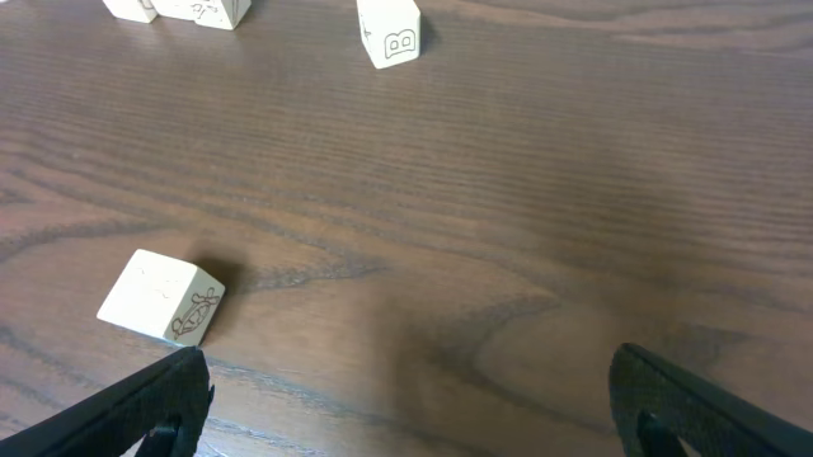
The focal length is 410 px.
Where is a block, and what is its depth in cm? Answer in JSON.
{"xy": [161, 300], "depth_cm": 16.1}
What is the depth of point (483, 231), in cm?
20.3
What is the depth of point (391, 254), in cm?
19.9
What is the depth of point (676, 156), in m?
0.219
